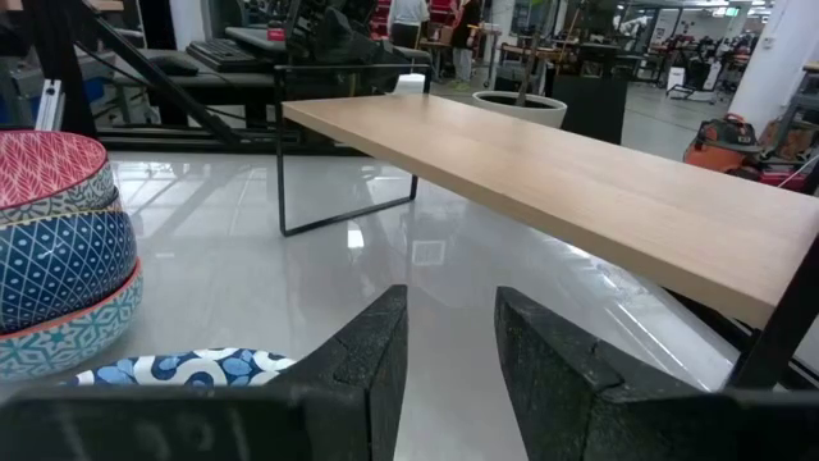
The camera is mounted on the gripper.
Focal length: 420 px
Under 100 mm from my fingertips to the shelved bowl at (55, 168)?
No
